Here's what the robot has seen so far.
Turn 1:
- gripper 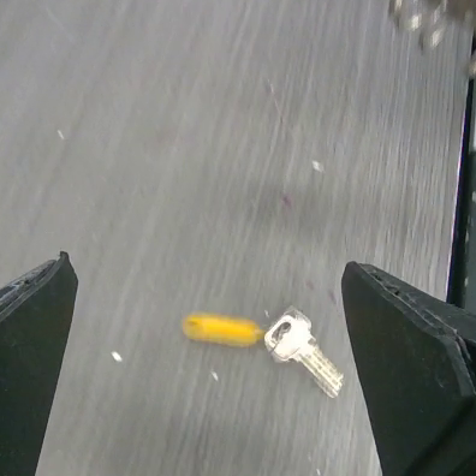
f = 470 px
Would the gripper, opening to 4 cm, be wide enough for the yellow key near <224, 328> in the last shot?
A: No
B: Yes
B
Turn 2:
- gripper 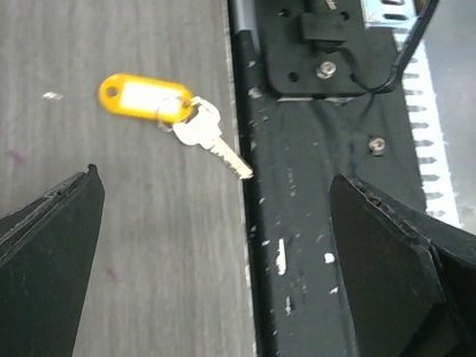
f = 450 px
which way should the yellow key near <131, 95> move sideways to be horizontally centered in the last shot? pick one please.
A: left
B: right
B
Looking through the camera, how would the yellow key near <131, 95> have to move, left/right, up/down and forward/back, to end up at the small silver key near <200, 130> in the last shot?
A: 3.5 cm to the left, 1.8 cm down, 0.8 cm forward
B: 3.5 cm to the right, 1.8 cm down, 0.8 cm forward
B
